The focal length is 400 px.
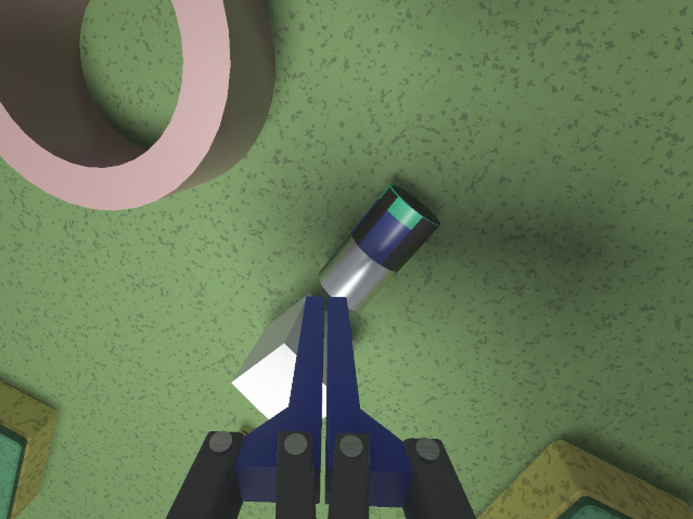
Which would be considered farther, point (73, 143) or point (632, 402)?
point (632, 402)

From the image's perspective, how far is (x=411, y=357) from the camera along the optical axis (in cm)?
20.2

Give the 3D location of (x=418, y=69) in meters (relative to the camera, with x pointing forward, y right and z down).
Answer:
(0.158, 0.027, -0.073)

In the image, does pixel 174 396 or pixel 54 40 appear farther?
pixel 174 396

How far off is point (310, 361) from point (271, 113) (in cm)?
11.5

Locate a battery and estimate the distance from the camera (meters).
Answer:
(377, 247), 0.157 meters

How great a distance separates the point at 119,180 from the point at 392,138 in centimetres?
10.7

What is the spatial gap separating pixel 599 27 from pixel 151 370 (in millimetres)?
263

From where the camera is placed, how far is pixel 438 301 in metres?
0.190

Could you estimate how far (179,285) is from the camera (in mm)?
205

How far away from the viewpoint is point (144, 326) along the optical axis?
21.7cm

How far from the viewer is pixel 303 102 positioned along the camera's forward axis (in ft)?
0.546

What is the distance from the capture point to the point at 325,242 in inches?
7.34

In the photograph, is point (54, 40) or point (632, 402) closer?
point (54, 40)

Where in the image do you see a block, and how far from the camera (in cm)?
(277, 363), 15.7 cm

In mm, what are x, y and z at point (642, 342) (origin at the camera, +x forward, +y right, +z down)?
(185, 128, 36)

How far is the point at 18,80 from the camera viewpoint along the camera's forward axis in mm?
141

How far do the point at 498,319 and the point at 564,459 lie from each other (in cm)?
7.3

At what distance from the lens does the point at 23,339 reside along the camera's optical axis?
0.232 metres
